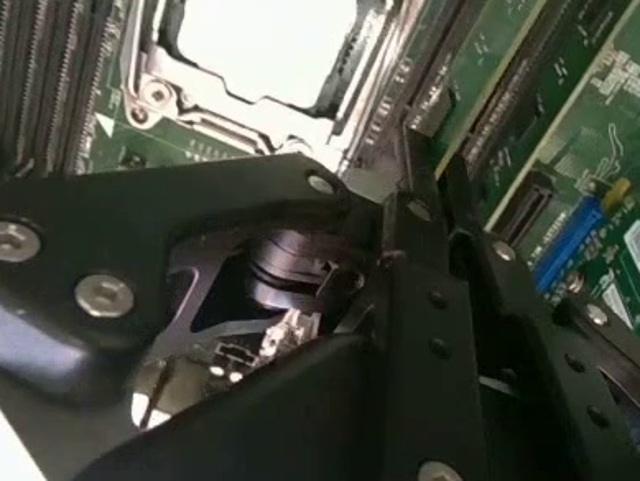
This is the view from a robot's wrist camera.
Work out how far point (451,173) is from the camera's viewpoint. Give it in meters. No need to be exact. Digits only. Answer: 0.15
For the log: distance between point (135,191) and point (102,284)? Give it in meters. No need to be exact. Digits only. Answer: 0.02
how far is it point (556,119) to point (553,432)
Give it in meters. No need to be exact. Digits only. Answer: 0.10
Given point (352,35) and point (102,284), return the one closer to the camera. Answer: point (102,284)
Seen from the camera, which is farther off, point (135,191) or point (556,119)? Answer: point (556,119)
